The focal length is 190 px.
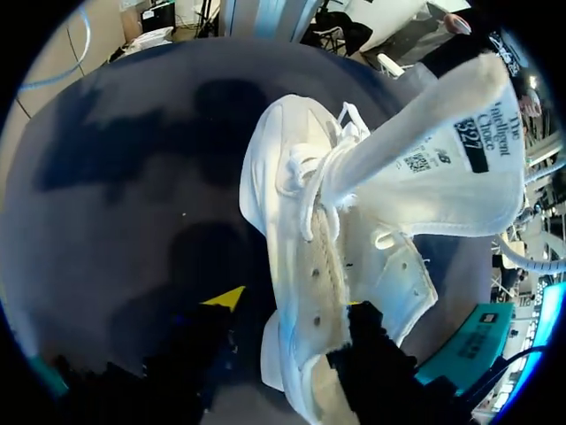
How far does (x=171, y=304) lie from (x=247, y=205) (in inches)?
4.42

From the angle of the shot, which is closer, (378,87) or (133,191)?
(133,191)

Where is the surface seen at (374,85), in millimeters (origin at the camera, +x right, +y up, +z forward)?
(193, 271, 279)

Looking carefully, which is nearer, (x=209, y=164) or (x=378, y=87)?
(x=209, y=164)

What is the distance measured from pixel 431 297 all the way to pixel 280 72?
30.9cm

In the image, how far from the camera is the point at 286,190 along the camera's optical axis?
0.302 feet

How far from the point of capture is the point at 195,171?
16.2 centimetres

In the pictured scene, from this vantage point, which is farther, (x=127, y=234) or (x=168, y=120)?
(x=168, y=120)

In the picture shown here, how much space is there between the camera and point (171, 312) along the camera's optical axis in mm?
130

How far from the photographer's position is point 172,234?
0.477 feet

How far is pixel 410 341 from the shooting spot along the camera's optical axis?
0.178m

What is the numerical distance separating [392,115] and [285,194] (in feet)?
1.048

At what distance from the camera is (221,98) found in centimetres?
18.5

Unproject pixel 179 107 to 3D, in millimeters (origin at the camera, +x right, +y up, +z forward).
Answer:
(-121, 130, 170)

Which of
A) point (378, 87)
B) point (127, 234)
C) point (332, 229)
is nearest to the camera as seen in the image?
point (332, 229)

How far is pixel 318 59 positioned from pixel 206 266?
379 millimetres

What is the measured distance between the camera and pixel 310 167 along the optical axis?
0.086 meters

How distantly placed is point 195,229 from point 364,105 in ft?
0.995

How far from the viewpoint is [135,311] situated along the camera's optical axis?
0.119 m

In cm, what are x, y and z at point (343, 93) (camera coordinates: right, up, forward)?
(10.0, 19.7, 24.0)

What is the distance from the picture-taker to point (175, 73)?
0.180 metres

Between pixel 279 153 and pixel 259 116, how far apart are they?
0.120 m

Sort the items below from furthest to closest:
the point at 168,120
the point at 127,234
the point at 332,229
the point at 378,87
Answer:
the point at 378,87, the point at 168,120, the point at 127,234, the point at 332,229
